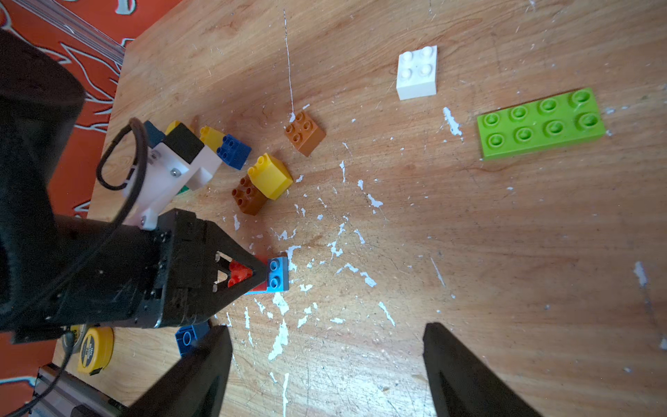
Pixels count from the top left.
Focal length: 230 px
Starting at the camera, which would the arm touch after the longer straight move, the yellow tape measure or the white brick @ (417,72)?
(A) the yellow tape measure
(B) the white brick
(A) the yellow tape measure
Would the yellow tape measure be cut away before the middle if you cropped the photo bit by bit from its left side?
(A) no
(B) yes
(B) yes
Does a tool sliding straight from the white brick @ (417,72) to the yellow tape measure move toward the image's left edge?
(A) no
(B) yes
(B) yes
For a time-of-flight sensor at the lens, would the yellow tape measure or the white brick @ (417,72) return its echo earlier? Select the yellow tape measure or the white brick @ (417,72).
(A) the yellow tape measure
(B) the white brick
(B) the white brick
